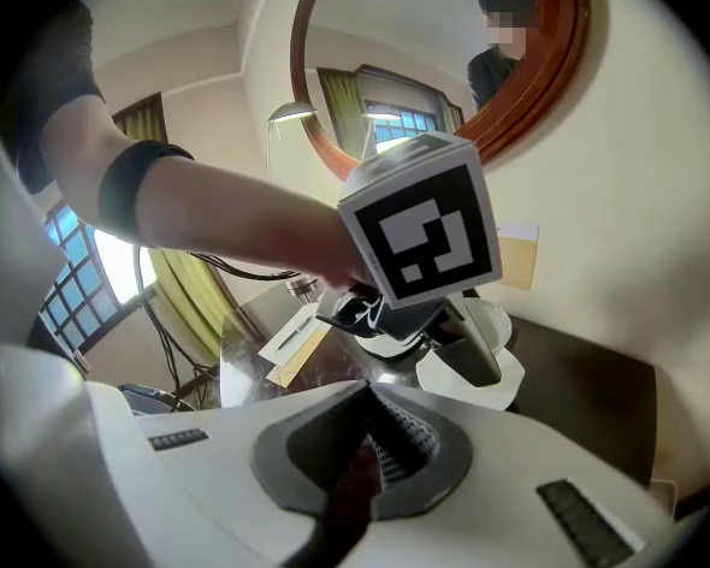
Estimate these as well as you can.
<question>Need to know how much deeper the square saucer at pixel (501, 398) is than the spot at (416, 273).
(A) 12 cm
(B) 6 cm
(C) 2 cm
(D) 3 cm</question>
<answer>B</answer>
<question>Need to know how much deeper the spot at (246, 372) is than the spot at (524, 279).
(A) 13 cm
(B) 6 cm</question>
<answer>A</answer>
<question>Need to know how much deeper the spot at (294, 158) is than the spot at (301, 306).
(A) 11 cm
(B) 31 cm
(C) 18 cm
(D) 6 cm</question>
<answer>C</answer>
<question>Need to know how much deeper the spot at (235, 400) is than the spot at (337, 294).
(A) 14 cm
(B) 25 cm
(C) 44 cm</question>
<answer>A</answer>
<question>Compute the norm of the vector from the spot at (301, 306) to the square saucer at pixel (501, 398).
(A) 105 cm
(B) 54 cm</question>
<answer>B</answer>
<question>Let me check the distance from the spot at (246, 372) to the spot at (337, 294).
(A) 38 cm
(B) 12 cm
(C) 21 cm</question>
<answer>A</answer>
